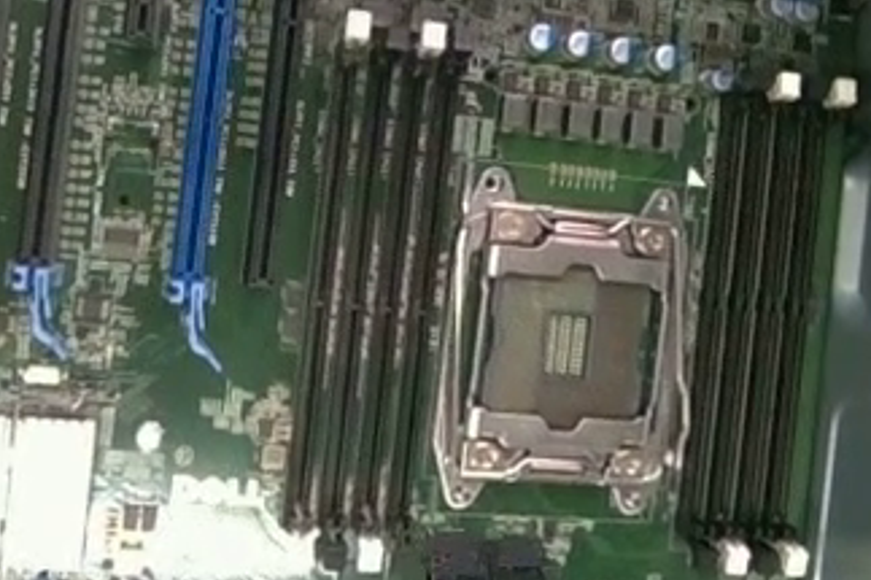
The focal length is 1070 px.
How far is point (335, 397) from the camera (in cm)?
31.2
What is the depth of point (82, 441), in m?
0.293
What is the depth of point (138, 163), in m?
0.300
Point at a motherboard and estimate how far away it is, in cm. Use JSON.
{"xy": [297, 206], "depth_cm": 31.0}
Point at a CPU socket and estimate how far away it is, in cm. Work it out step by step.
Pixel: (559, 376)
Edges: (556, 480), (569, 208)
Size in pixels = √((569 − 556)² + (480 − 208)²) = 272 px
True size ≈ 8.3 cm
Distance from the camera = focal length × true size ÷ size in pixels = 1070 × 8.3 ÷ 272 = 32.7 cm
